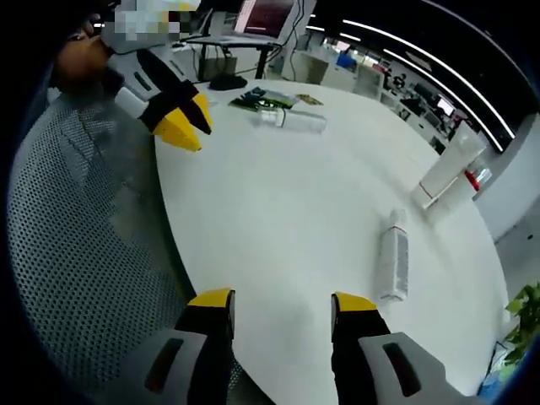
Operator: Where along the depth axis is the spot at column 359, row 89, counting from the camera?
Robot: 148.3 cm
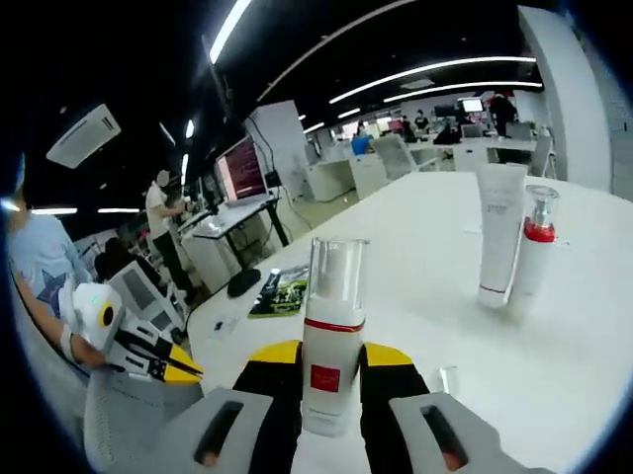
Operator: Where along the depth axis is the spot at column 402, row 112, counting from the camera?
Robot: 438.9 cm
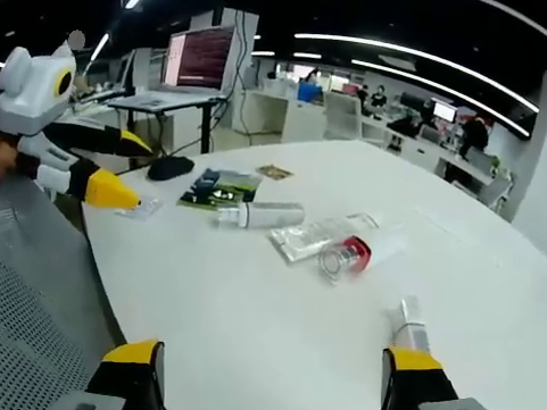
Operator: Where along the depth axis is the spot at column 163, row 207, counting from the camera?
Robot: 34.3 cm
